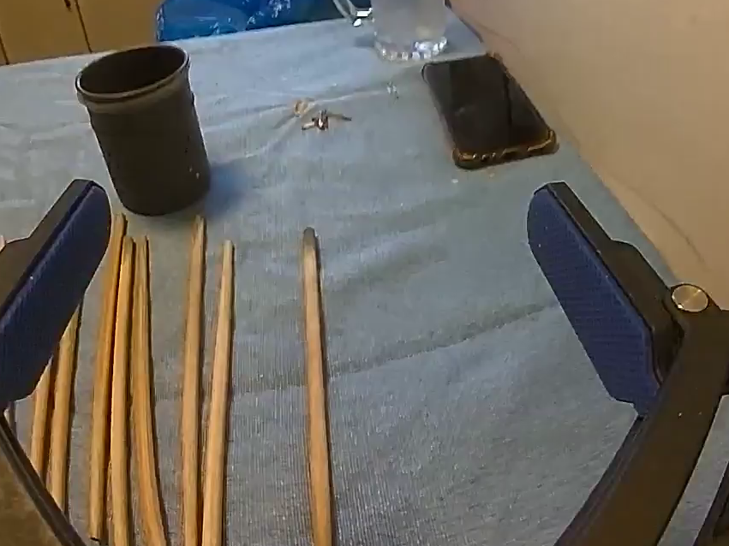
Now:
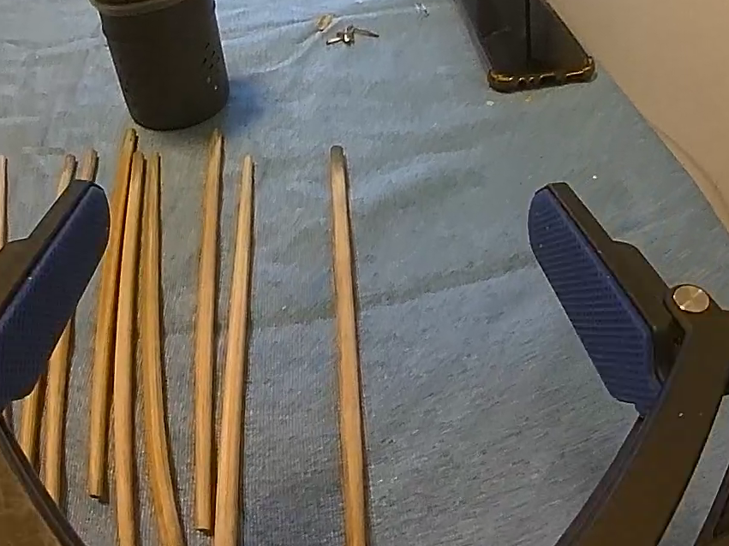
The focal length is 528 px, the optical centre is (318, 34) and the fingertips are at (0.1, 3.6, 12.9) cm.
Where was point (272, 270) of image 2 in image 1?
[251, 342]
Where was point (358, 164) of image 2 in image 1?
[329, 244]
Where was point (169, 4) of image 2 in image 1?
[150, 103]
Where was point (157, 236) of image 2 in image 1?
[146, 313]
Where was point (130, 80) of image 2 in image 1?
[118, 170]
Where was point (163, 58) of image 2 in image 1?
[147, 150]
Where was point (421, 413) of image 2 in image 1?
[384, 465]
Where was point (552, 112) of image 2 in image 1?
[515, 185]
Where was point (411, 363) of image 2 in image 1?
[375, 421]
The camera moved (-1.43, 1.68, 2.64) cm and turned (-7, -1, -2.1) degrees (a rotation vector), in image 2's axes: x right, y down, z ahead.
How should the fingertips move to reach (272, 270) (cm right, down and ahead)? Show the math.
Match in image 1: (251, 342)
Lens distortion: too large to triangulate
Depth ≈ 23.1 cm
Right of the camera ≈ -2.2 cm
Down from the camera ≈ 11.2 cm
From the fingertips = (right, down, depth) − fingertips = (-2.2, 11.2, 23.1) − (0.1, 3.6, 12.9) = (-2.3, 7.6, 10.2) cm
Is that point where the fingertips would close? no
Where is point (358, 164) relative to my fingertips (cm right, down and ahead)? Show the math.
Match in image 1: (329, 244)
Lens distortion: small
With the camera's turn undone = (329, 244) rotated by (7, 1, 2.1) degrees = (331, 173)
Shift in x = 331 − 358 = -27 px
Pixels from centre = 331 − 318 = 13 px
Depth = (focal length × move right − pixels from centre × move ahead) ÷ shift = (528 × (-1.43) − 13 × 2.64) ÷ (-27) = (-755.04 − 34.32) ÷ (-27) = -789.36 ÷ (-27) = 29.2 cm
Right of the camera = (x − centre x) × depth ÷ focal length = (358 − 318) × 29.2 ÷ 528 = 2.2 cm
Down from the camera = (y − centre y) × depth ÷ focal length = (164 − 34) × 29.2 ÷ 528 = 7.2 cm
From the fingertips = (right, down, depth) − fingertips = (2.2, 7.2, 29.2) − (0.1, 3.6, 12.9) = (2.1, 3.6, 16.3) cm
Is that point where the fingertips would close? no
